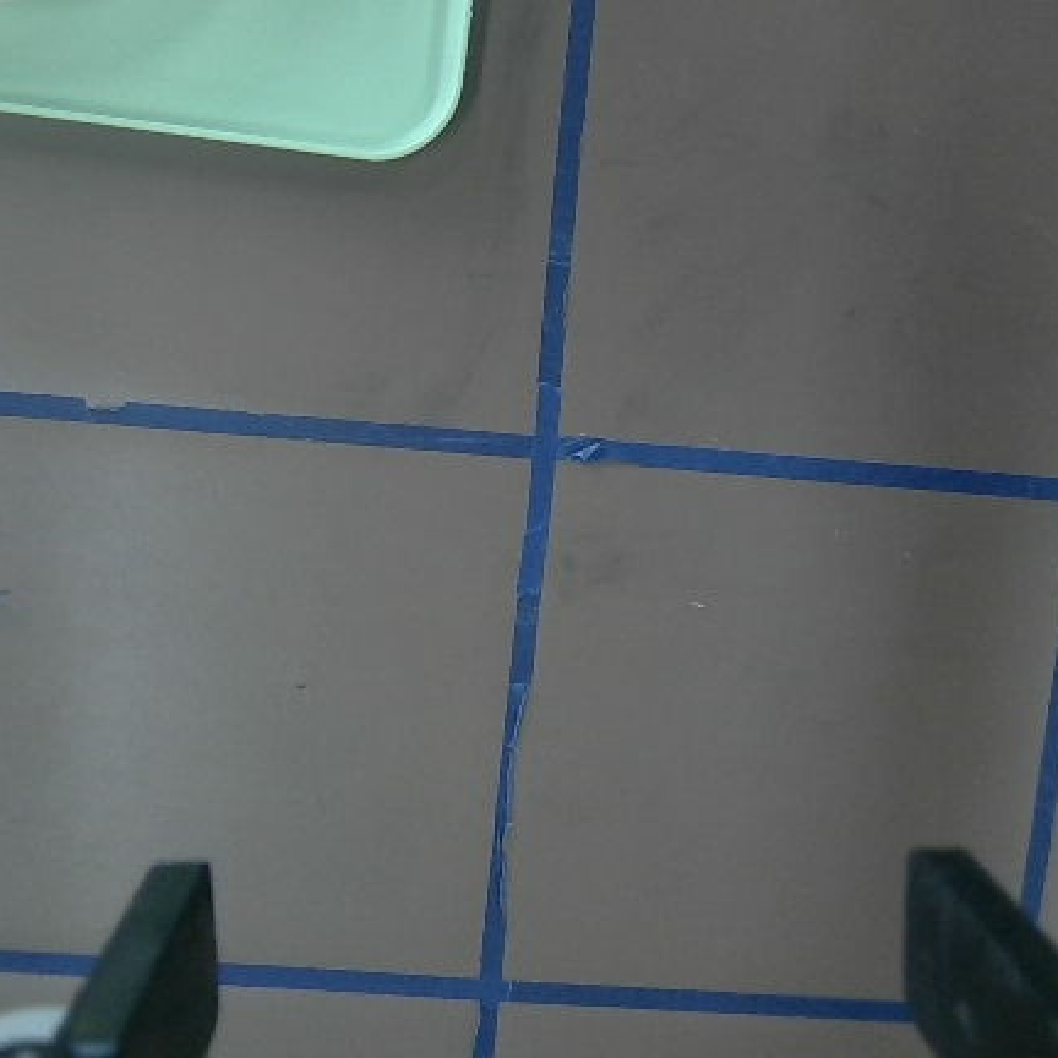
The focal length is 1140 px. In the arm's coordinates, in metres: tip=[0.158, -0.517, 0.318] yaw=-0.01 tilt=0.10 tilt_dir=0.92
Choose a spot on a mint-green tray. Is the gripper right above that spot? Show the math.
Mint-green tray: pixel (292, 15)
Spot straight below the gripper: (461, 592)
Gap right in the image ≈ -0.061 m
Gap up in the image ≈ 0.232 m
Image right, in the arm's axes = (cos(yaw), sin(yaw)) = (cos(-0.01), sin(-0.01)) = (1.000, -0.010)
Image up, in the arm's axes = (-sin(yaw), cos(yaw)) = (0.010, 1.000)
Move = gap right × image right + gap up × image up = -0.061 × (1.000, -0.010) + 0.232 × (0.010, 1.000) = (-0.059, 0.233) m
Target = tip + move = (0.158, -0.517) + (-0.059, 0.233) = (0.099, -0.284) m
Distance to move = √((-0.059)² + 0.233²) = 0.240 m
Lined up (within 0.02 m)? 0.240 ≥ 0.02, so no
